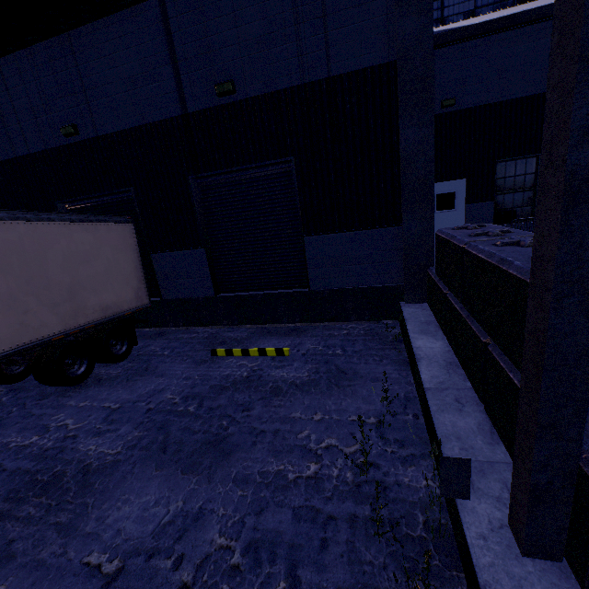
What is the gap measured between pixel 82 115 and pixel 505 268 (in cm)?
1095

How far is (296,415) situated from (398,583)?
8.57ft

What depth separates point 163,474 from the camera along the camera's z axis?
158 inches

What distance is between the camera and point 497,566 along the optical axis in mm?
2188

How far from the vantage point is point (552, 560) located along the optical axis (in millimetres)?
2168

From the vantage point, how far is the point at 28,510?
3703mm

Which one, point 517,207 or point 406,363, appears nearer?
point 406,363

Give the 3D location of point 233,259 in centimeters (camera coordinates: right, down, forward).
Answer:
(-184, -107, 886)

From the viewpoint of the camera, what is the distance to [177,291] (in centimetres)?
944

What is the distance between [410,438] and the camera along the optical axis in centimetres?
413

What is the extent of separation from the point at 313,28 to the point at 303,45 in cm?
37

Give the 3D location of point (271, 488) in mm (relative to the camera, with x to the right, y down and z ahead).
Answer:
(-275, 2367, 3598)

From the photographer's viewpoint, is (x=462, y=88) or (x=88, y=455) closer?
(x=88, y=455)

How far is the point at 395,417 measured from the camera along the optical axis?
4609 mm

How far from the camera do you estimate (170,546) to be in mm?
3051

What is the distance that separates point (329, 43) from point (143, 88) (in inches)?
195

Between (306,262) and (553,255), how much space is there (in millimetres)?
6592

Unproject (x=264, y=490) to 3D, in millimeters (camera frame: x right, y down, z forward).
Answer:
(-364, 2381, 3586)

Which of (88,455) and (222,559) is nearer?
(222,559)

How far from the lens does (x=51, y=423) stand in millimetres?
5582

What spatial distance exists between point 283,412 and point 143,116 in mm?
8434

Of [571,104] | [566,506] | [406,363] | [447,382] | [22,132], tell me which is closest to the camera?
[571,104]

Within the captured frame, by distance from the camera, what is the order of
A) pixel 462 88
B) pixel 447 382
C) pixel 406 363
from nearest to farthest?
pixel 447 382 → pixel 406 363 → pixel 462 88
